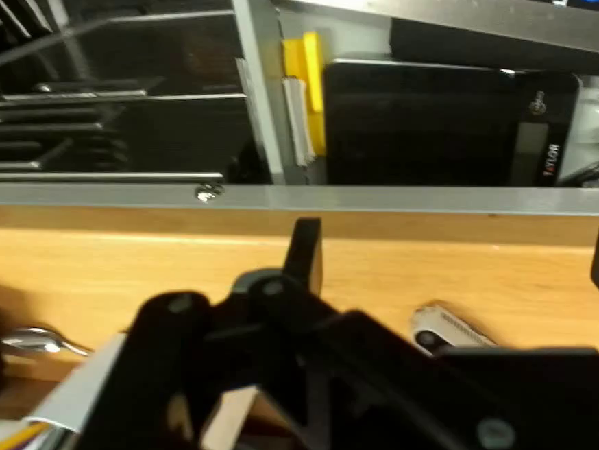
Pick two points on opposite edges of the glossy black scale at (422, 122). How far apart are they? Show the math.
True size ≈ 19.4 cm
Opposite edges: (325, 122), (569, 125)
Size in pixels = √((569 − 325)² + (125 − 122)²) = 244 px
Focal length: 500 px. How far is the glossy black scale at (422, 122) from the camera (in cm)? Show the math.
Depth = focal length × true size / size in pixels = 500 × 19.4 / 244 = 39.8 cm
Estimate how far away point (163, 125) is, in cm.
53.0
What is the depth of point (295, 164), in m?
0.445
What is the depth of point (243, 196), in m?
0.383
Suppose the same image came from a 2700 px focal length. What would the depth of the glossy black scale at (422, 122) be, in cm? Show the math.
Depth = focal length × true size / size in pixels = 2700 × 19.4 / 244 = 214.7 cm
